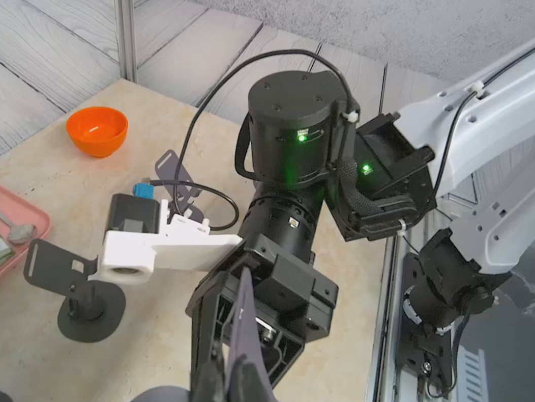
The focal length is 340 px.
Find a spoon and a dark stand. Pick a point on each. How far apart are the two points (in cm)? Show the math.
Spoon: at (22, 230), depth ≈ 50.9 cm
Dark stand: at (90, 315), depth ≈ 44.7 cm
Offset in the image plane ≈ 15.7 cm
Depth offset = 50.9 - 44.7 = 6.2 cm
Straight-line distance = √(offset in the image plane² + depth offset²) = √(15.7² + 6.2²) = 16.9 cm
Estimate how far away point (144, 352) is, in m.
0.430
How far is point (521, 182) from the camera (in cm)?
36.1
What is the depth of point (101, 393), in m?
0.392
